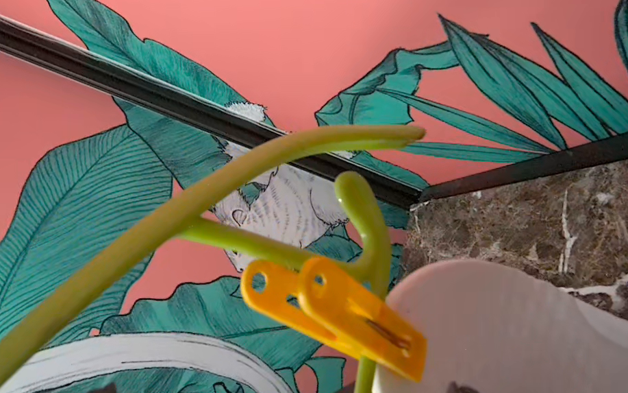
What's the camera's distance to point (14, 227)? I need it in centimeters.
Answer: 57.5
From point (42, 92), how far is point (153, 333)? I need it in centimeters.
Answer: 34.7
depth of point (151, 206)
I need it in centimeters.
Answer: 63.7
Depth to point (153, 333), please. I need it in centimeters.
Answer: 61.9
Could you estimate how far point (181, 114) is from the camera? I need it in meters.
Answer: 0.646
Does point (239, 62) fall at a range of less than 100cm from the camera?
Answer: yes
